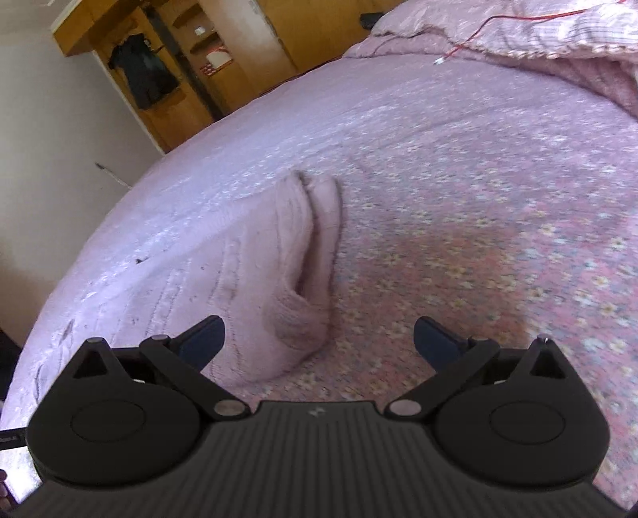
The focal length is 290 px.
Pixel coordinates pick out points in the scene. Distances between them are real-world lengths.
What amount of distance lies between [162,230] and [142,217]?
0.210 meters

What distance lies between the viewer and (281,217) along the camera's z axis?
0.314 metres

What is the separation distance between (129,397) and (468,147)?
1.040ft

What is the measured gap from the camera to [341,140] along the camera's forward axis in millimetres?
402

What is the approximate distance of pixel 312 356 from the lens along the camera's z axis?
177mm

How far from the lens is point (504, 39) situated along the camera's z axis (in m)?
0.348

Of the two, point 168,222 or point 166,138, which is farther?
point 166,138

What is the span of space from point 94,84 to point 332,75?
3.045 m

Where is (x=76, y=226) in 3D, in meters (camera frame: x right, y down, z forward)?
(-1.864, -0.148, 1.730)

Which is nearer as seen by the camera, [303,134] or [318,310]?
[318,310]

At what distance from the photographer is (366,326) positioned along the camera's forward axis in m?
0.177

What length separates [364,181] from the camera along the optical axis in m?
0.296

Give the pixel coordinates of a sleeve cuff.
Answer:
[303, 327]

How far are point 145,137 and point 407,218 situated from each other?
11.820ft

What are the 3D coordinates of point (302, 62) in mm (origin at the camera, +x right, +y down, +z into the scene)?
(-139, -1637, 2292)

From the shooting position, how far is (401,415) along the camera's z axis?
0.174ft

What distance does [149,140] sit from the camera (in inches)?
116.10

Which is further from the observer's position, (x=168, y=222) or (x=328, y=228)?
(x=168, y=222)
